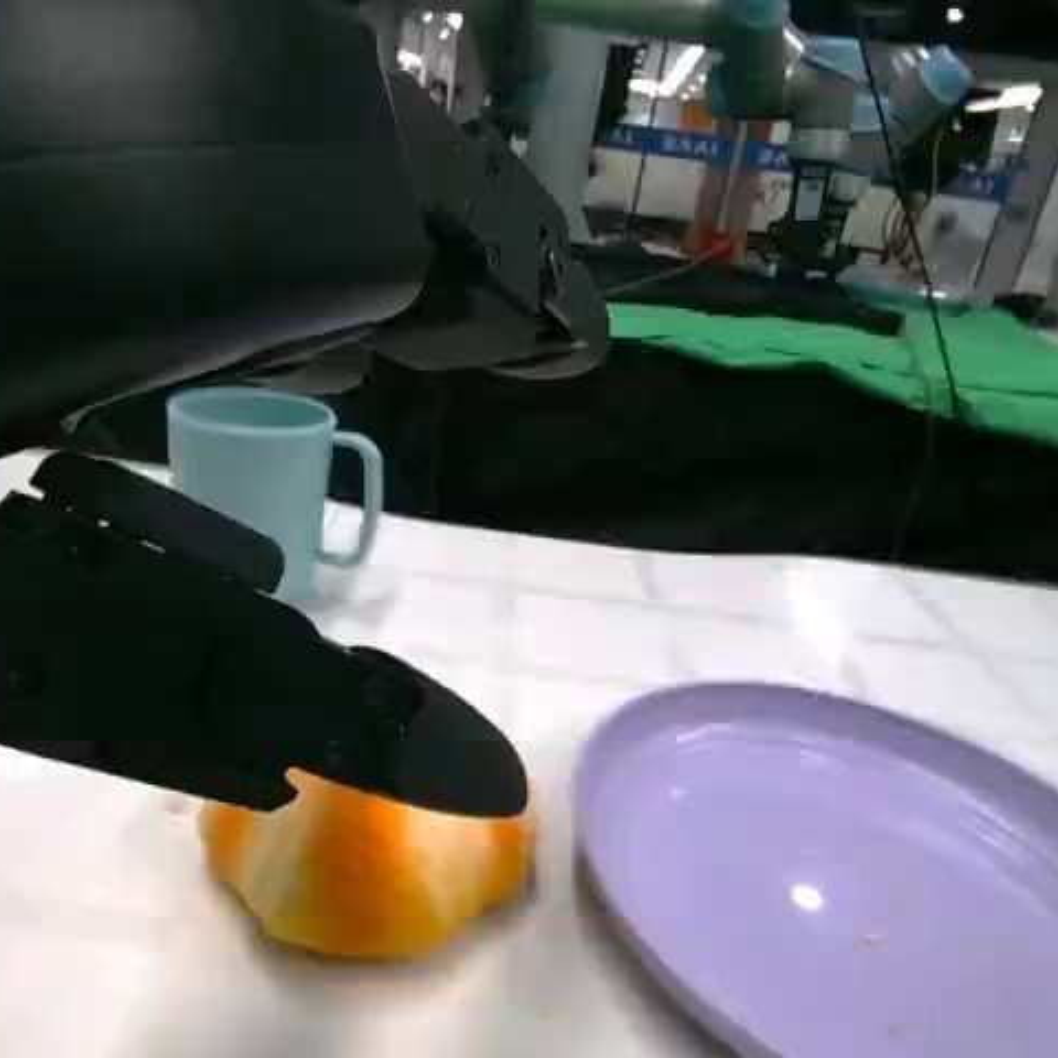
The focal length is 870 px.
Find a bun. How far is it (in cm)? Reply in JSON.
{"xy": [366, 867], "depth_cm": 23.8}
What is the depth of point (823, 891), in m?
0.29
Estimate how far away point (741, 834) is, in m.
0.31
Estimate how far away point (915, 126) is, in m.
1.30
